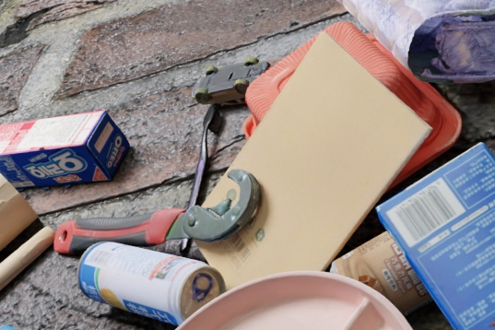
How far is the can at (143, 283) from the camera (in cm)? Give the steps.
Edges: (80, 259), (224, 291)
True size across the view: about 12.2 cm
Size in the image = sqrt((224 - 80)^2 + (291 - 259)^2) = 148 px
Focal length: about 850 px
Depth = focal length * true size / size in the image = 850 * 12.2 / 148 = 70.1 cm
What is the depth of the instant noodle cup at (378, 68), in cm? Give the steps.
Edges: (276, 62), (412, 175)
True size across the view: about 15.4 cm
Size in the image = sqrt((412 - 276)^2 + (175 - 62)^2) = 177 px
Depth = focal length * true size / size in the image = 850 * 15.4 / 177 = 74.0 cm
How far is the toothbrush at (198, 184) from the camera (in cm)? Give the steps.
Edges: (216, 104), (187, 254)
True size across the view: about 14.7 cm
Size in the image = sqrt((216 - 187)^2 + (254 - 104)^2) = 153 px
Depth = focal length * true size / size in the image = 850 * 14.7 / 153 = 81.7 cm
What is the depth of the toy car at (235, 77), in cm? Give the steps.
Edges: (194, 87), (266, 69)
True size across the view: about 7.7 cm
Size in the image = sqrt((266 - 194)^2 + (87 - 69)^2) = 74 px
Depth = focal length * true size / size in the image = 850 * 7.7 / 74 = 88.4 cm
